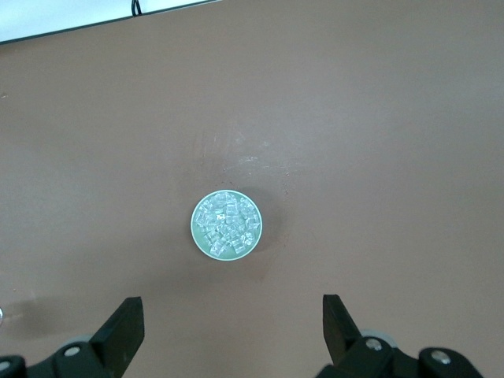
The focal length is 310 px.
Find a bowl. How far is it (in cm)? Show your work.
Location: (195, 235)
Edge pixels: (190, 225), (262, 225)
Size in pixels = 262 - 190 = 72 px
Actual size ≈ 13.5 cm
Distance from the camera = focal length * actual size / size in pixels = 310 * 13.5 / 72 = 58.1 cm
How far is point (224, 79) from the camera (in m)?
0.61
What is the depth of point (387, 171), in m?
0.62
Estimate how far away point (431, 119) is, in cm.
61.8
